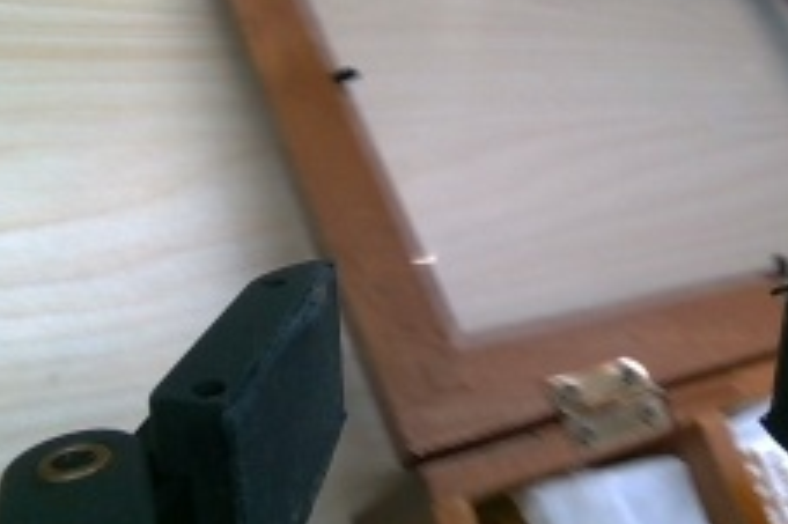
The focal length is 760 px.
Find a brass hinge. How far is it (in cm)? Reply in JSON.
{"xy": [609, 400], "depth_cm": 15.2}
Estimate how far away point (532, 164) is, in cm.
24.1
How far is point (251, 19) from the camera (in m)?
0.19
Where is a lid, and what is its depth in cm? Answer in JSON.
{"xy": [598, 116], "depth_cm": 26.5}
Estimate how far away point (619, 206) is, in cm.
24.9
